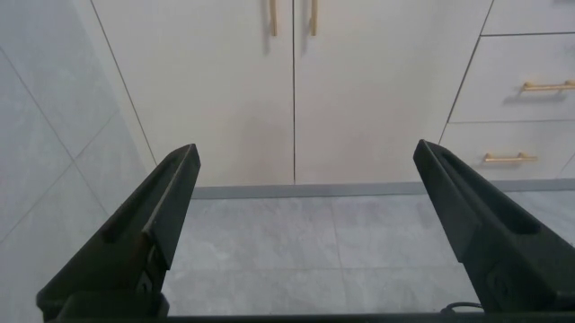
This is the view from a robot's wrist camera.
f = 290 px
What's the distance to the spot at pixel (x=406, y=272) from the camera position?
81.3 centimeters.
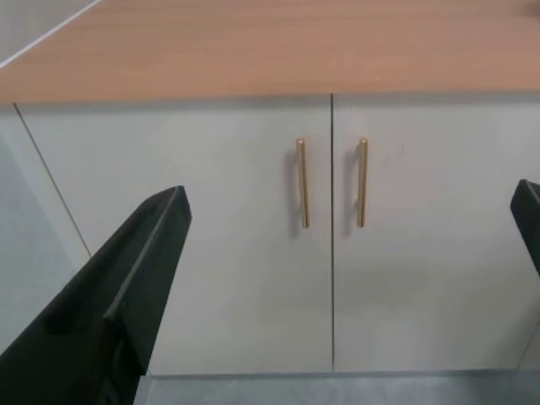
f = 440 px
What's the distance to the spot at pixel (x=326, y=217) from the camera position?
66.7 centimeters.
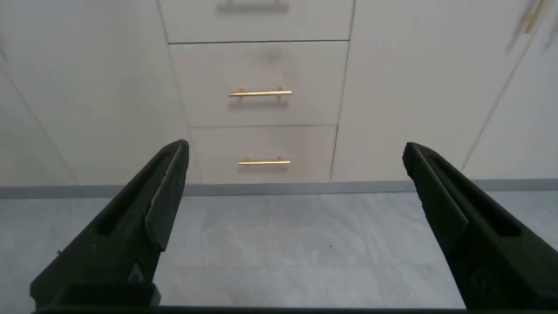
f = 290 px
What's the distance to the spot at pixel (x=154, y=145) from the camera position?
83.3 centimeters.
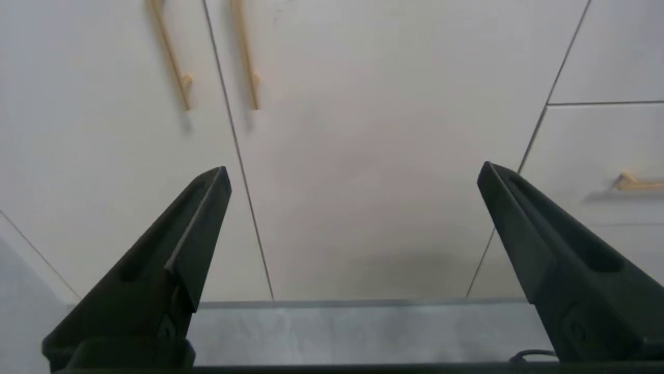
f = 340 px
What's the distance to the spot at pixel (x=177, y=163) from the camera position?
47.3 centimeters.
